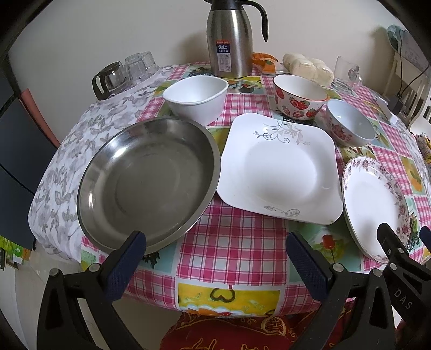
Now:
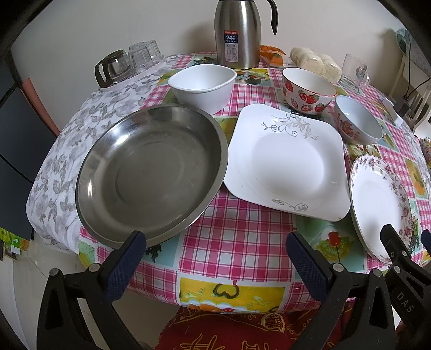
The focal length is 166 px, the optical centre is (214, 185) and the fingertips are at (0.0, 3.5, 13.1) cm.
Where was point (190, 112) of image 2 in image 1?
[184, 124]
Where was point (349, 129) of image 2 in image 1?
[341, 132]
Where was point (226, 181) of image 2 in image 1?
[219, 190]
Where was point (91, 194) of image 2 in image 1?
[92, 205]
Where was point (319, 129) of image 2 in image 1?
[311, 135]
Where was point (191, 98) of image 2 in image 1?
[185, 110]
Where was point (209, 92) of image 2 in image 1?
[201, 104]
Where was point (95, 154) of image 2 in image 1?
[94, 166]
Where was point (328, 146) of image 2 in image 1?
[320, 151]
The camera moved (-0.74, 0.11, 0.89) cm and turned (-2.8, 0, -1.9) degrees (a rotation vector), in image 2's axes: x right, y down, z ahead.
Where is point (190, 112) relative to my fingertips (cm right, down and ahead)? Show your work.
Match in image 1: (184, 124)
Lens distortion: small
Without the rotation = (184, 124) rotated by (2.8, 0, 1.9) degrees = (186, 114)
Shift in x = 186 - 190 = -4 px, too small to triangulate
Estimated depth ≈ 23.9 cm
Right of the camera ≈ -3.8 cm
Down from the camera ≈ -11.3 cm
From the fingertips = (right, down, depth) - fingertips = (-3.8, -11.3, 23.9) - (0.0, 3.5, 13.1) = (-3.8, -14.8, 10.8) cm
Between the fingers? no
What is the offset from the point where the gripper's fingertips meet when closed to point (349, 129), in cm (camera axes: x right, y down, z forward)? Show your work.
Match in image 1: (341, 132)
Lens distortion: too large to triangulate
Estimated depth ≈ 19.1 cm
Right of the camera ≈ 22.1 cm
Down from the camera ≈ -9.2 cm
From the fingertips = (right, down, depth) - fingertips = (22.1, -9.2, 19.1) - (0.0, 3.5, 13.1) = (22.1, -12.7, 6.0) cm
Between the fingers? no
